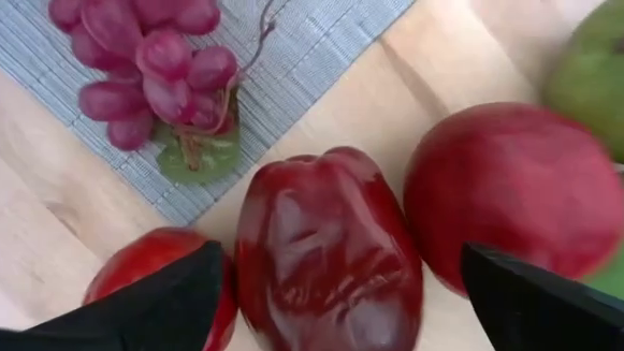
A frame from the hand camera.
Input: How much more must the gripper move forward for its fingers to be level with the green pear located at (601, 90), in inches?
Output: Something like 2.5 in.
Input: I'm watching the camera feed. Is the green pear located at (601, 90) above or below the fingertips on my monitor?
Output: The green pear located at (601, 90) appears above the fingertips in the picture.
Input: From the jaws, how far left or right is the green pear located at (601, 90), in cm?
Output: About 11.5 cm right.
